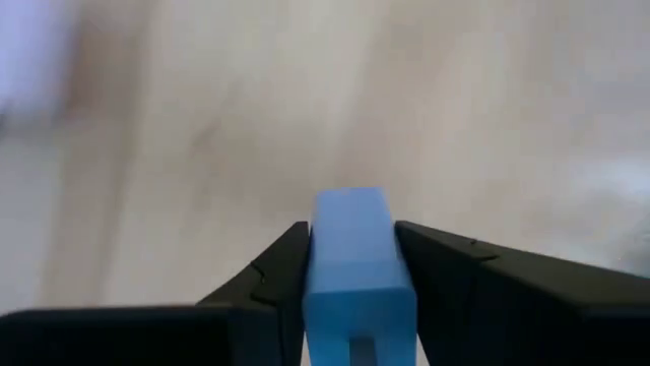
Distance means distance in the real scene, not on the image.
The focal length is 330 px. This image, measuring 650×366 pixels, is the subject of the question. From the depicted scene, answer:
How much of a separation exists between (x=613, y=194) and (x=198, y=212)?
0.913ft

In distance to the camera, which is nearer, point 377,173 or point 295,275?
point 295,275

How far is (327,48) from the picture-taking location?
0.515ft

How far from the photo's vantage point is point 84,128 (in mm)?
137

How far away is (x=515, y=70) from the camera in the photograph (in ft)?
0.617

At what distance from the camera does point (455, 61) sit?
0.177 metres

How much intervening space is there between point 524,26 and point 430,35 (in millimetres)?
61

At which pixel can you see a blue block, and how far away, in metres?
(354, 258), 0.083 metres

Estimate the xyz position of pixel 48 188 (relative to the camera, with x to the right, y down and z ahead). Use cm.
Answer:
(-11.7, 0.3, 13.8)

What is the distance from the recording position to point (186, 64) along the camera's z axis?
5.60 inches

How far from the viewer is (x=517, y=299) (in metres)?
0.048

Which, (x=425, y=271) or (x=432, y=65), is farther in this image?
(x=432, y=65)

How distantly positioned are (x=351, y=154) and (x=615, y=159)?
0.642 ft

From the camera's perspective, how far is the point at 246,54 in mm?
148

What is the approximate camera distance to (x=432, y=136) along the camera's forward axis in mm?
183

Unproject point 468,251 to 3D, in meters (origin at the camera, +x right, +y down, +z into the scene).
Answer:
(0.030, 0.015, 0.068)

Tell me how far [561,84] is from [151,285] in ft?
0.841

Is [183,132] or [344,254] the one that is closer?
[344,254]
